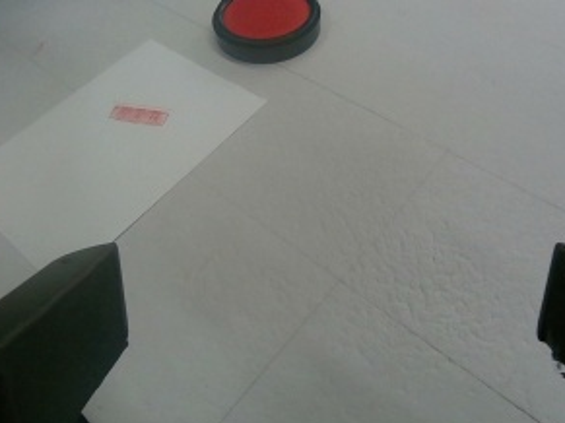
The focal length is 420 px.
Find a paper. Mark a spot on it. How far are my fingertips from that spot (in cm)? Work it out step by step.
Where the fingertips would meet: pixel (325, 256), depth: about 11.2 cm
Paper: pixel (65, 185), depth: about 22.2 cm
Ahead = object depth - fingertip depth = 22.2 - 11.2 = 11.0 cm
Right of the fingertips: about -12.9 cm
Down from the fingertips: about -3.1 cm
Distance = sqrt(ahead^2 + right^2 + down^2) = sqrt(11.0^2 + (-12.9)^2 + (-3.1)^2) = 17.2 cm
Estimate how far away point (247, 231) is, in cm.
20.0
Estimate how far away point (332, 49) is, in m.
0.263
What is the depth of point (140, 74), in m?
0.263
